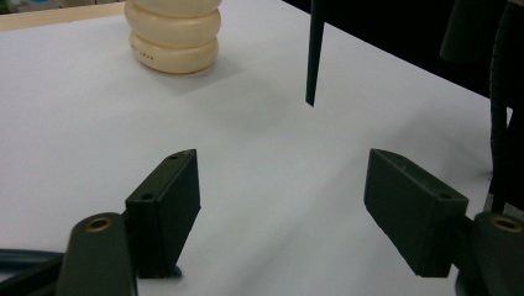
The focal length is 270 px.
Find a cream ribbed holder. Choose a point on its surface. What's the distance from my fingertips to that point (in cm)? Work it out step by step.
Where the fingertips would meet: pixel (286, 163), depth ~ 11.2 cm
Cream ribbed holder: pixel (176, 25), depth ~ 26.4 cm
Forward = object depth - fingertip depth = 26.4 - 11.2 = 15.2 cm
Right of the fingertips ~ -9.4 cm
Down from the fingertips ~ -12.8 cm
Total distance = sqrt(forward**2 + right**2 + down**2) = sqrt(15.2**2 + (-9.4)**2 + (-12.8)**2) = 22.0 cm
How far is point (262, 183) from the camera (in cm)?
22.5
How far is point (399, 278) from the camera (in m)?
0.190
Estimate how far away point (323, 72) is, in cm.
38.0
